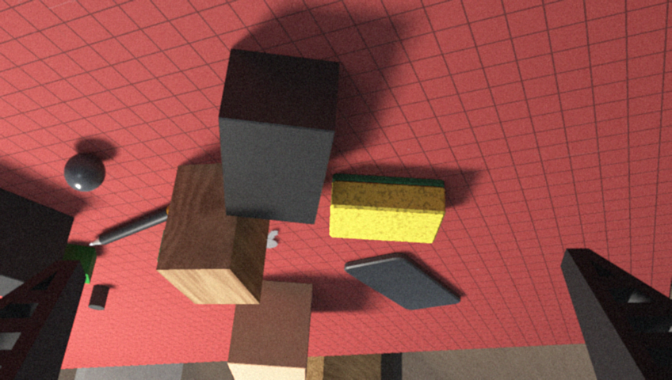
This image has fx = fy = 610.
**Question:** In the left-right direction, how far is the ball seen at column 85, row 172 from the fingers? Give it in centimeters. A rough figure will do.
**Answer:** 17 cm to the left

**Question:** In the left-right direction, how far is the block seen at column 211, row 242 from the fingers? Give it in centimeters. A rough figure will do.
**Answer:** 8 cm to the left

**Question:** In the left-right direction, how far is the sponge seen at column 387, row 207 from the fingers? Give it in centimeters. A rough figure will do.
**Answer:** 5 cm to the right

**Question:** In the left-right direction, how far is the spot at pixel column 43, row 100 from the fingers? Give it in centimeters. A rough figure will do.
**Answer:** 19 cm to the left

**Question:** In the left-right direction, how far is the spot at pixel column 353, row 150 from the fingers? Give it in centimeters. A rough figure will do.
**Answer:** 2 cm to the right

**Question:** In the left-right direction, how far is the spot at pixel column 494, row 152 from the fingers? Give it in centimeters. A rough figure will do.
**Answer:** 12 cm to the right

